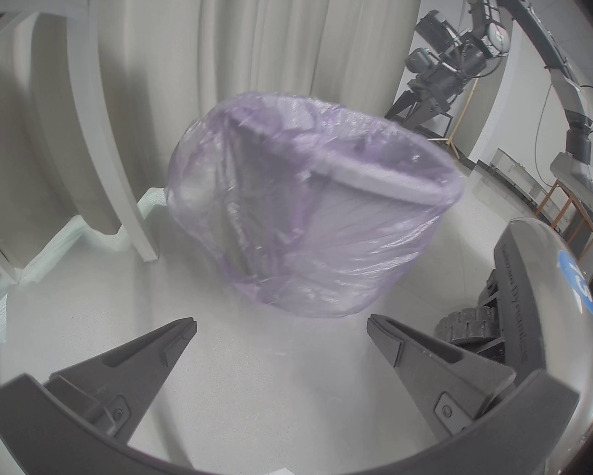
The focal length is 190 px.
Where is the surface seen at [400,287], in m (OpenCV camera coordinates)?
(0.212, 0.102, 0.353)

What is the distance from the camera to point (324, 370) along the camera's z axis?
0.226 m

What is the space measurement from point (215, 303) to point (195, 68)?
1.337 feet

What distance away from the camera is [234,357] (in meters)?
0.210

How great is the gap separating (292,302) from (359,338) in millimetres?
174

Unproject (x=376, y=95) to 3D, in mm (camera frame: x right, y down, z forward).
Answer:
(655, -1085, 1182)

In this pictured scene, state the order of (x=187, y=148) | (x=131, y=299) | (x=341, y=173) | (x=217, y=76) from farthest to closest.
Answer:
(x=217, y=76) > (x=131, y=299) > (x=187, y=148) > (x=341, y=173)

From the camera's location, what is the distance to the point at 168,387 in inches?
6.25

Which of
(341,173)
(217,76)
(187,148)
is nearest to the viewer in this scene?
(341,173)

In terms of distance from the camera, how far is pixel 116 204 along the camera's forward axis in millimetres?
167

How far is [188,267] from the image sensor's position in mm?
273

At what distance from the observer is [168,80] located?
21.8 centimetres

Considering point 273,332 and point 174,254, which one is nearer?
point 273,332

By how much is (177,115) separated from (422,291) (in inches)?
23.91

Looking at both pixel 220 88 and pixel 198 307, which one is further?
pixel 220 88

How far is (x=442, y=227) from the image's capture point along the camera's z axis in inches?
22.16

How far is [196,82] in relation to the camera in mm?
251

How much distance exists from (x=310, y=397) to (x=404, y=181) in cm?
25.9

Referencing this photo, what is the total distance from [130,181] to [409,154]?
0.488 m

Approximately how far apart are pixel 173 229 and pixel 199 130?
10.61 inches

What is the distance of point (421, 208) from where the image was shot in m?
0.100

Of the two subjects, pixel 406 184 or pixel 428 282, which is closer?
pixel 406 184

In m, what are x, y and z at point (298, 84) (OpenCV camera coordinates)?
(0.018, -0.495, 0.500)
